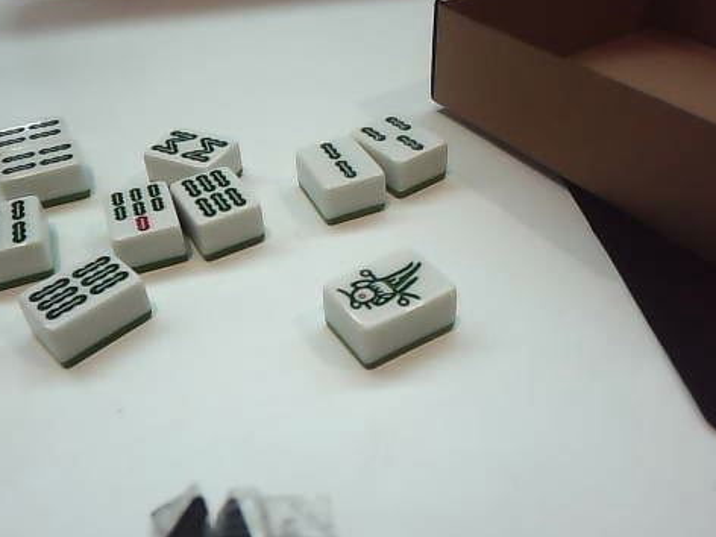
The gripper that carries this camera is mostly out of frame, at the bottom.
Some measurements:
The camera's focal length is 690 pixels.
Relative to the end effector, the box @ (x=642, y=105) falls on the right.
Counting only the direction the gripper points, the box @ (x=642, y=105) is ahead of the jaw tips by 0.21 meters.
